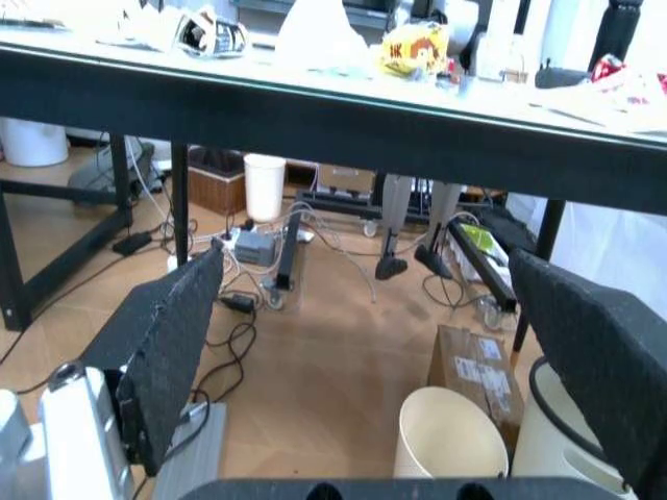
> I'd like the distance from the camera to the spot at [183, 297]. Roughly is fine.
87 millimetres
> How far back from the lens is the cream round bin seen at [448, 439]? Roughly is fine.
824 millimetres
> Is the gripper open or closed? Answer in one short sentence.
The gripper is open.
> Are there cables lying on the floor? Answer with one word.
Yes
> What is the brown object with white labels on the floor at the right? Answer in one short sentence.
It is a cardboard box.
